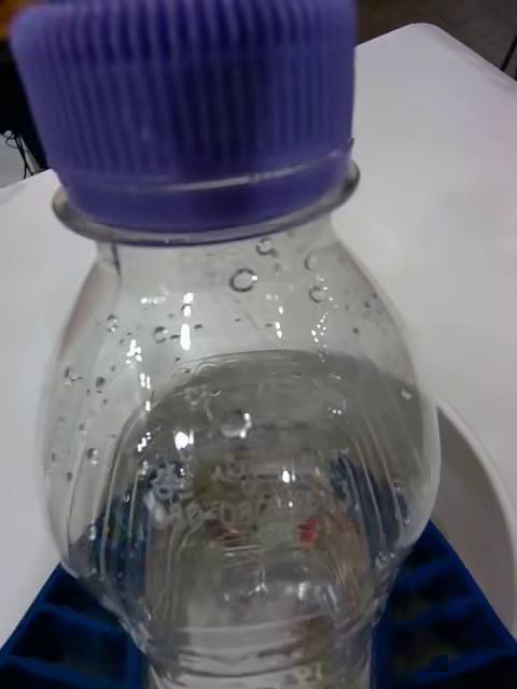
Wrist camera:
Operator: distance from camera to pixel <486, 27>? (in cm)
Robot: About 219.3 centimetres
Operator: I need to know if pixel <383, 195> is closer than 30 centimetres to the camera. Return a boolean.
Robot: False
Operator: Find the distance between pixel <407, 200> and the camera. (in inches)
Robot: About 22.7 inches
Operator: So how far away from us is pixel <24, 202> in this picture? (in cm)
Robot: About 59.3 centimetres
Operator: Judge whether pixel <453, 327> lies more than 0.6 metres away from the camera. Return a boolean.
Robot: False
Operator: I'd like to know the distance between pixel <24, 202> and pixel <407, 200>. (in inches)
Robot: About 21.1 inches
